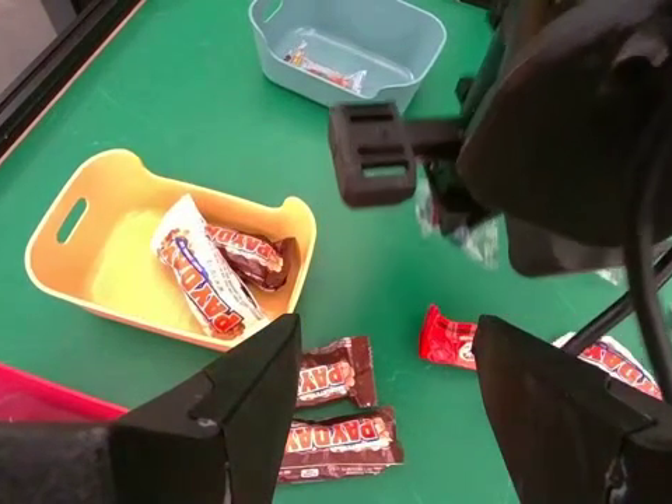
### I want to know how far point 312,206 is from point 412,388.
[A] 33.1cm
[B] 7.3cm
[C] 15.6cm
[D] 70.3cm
C

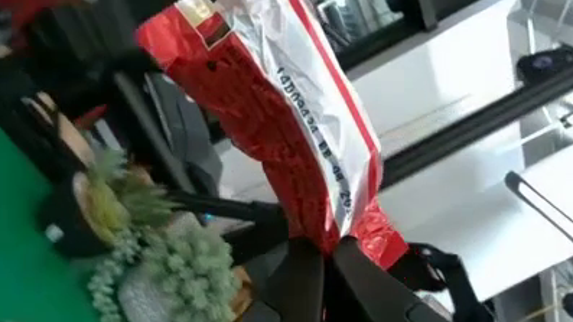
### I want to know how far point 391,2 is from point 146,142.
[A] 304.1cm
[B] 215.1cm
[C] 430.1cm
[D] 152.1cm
A

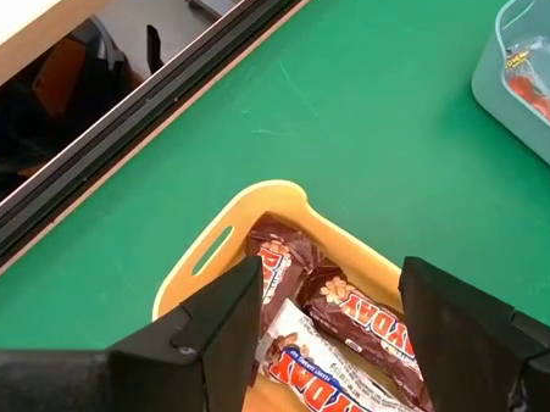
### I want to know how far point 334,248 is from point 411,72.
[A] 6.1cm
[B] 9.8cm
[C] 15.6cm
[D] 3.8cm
C

